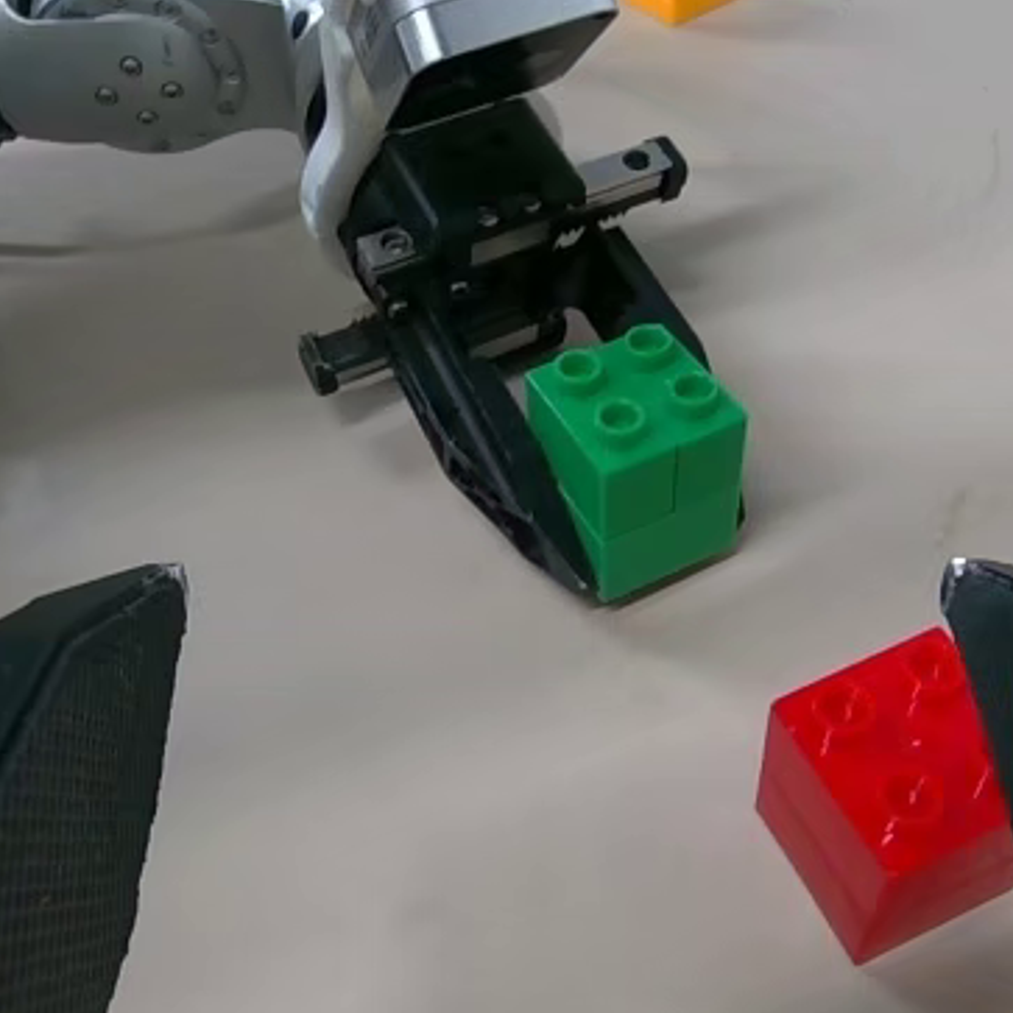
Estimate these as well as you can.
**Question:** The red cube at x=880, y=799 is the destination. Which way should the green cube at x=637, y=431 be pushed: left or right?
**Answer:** right

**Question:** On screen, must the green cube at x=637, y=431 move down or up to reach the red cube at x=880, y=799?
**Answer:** down

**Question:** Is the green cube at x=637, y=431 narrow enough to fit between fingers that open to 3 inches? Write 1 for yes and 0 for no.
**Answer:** 1

